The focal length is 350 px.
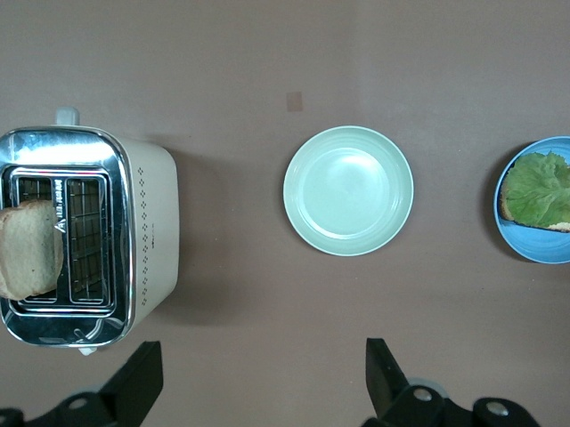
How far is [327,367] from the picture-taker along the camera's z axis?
0.581m

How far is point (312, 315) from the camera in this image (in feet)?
1.874

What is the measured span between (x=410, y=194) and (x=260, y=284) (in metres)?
0.277

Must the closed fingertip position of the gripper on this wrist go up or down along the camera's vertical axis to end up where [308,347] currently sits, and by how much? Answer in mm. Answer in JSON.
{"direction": "down", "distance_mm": 156}

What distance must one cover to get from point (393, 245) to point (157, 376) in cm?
47.2

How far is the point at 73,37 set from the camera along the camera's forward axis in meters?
0.527

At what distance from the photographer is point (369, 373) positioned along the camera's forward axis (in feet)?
0.468

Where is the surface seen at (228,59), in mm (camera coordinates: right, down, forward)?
(-92, -245, 531)

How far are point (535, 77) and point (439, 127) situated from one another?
0.546 feet

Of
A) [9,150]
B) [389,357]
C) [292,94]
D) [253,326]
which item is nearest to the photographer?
[389,357]

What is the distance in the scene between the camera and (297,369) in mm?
581

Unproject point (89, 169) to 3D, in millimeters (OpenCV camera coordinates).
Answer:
(-212, -51, 367)

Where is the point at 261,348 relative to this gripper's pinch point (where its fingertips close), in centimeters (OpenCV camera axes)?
(-3.4, 15.7, 41.3)

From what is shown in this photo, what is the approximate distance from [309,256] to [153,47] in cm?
40.8

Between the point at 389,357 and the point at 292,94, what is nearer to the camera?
the point at 389,357

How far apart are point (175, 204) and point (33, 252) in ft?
0.615

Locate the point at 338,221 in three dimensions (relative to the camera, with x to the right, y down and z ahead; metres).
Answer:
(0.081, 0.007, 0.549)

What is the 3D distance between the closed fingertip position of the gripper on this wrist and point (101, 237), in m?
0.295

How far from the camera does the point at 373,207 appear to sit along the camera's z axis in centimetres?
54.6

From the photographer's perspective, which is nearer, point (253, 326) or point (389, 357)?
point (389, 357)

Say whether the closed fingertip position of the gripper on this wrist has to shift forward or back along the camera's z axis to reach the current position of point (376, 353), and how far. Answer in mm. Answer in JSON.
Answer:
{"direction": "back", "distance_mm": 30}

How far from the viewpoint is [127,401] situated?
0.118 meters

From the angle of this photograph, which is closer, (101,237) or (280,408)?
(101,237)

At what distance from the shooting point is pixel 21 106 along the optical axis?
538 mm

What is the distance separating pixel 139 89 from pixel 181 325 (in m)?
0.385

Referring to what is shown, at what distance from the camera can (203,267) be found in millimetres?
563

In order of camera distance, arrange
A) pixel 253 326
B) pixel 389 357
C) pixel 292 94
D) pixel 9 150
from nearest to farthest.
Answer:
pixel 389 357 → pixel 9 150 → pixel 292 94 → pixel 253 326
